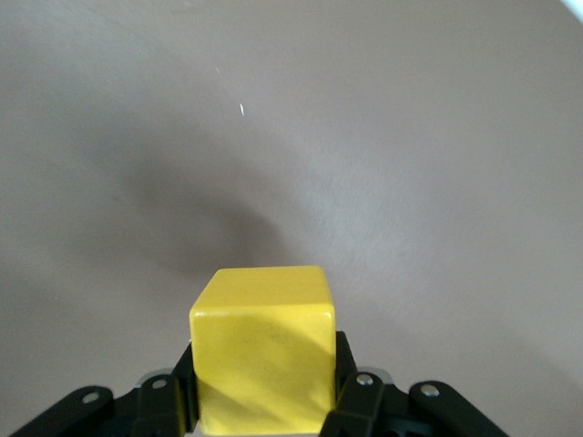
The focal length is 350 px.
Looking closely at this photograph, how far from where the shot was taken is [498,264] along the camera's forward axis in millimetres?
261

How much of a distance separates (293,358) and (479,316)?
0.668 feet

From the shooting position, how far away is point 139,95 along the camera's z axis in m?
0.23

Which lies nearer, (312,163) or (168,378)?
(168,378)

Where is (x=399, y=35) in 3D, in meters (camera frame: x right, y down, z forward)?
(0.073, -0.128, 0.242)

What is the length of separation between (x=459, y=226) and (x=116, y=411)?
9.33 inches

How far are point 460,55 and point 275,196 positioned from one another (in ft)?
0.54

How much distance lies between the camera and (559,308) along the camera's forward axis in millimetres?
268

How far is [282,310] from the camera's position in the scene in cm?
11.7

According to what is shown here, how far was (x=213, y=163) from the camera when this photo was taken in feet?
0.79

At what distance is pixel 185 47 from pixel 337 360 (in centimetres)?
21.5

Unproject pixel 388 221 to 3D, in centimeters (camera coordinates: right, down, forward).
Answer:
(6.8, 0.1, 25.3)

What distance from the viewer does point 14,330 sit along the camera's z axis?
243mm

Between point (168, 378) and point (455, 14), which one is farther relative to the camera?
point (455, 14)

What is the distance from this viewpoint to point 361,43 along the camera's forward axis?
9.50 inches

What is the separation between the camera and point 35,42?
0.745 feet

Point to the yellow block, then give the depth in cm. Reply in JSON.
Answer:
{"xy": [262, 350], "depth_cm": 11.8}

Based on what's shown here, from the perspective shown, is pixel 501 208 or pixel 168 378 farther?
pixel 501 208
